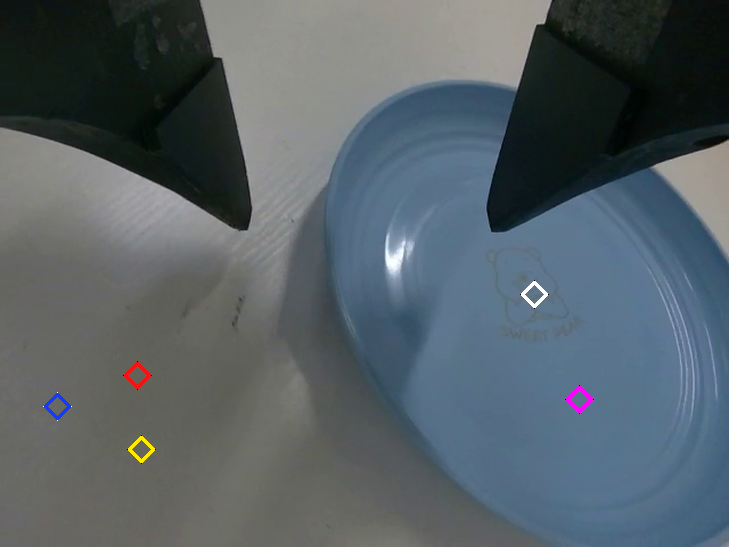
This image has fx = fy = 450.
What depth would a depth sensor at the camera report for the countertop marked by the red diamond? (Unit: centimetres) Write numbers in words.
Thirteen centimetres.
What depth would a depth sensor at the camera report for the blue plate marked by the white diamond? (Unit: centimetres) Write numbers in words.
Nineteen centimetres.
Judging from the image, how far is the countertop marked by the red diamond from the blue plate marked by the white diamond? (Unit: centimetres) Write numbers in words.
Sixteen centimetres.
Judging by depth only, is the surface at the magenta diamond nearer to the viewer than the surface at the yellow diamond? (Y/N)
N.
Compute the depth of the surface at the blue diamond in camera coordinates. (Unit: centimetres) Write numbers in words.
Twelve centimetres.
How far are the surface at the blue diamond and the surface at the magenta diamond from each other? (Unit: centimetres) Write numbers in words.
Eighteen centimetres.
